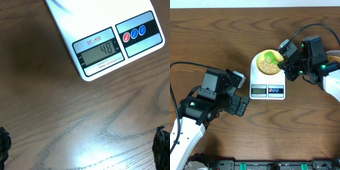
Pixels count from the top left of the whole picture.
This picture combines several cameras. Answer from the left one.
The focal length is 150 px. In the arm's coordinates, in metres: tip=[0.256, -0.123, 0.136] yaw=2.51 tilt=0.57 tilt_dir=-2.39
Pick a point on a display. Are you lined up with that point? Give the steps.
Display: pixel (100, 49)
Spot straight below the gripper: (71, 116)
Offset right in the image ≈ 0.041 m
Offset up in the image ≈ 0.102 m
Image right, in the arm's axes = (cos(yaw), sin(yaw)) = (cos(2.51), sin(2.51)) = (-0.807, 0.590)
Image up, in the arm's axes = (-sin(yaw), cos(yaw)) = (-0.590, -0.807)
Move = offset right · image right + offset up · image up = 0.041 · (-0.807, 0.590) + 0.102 · (-0.590, -0.807) = (-0.093, -0.058) m
Goal = tip + move = (0.256, -0.123) + (-0.093, -0.058) = (0.163, -0.181) m
Distance to move = √((-0.093)² + (-0.058)²) = 0.110 m
Lined up (within 0.02 m)? 0.110 ≥ 0.02, so no
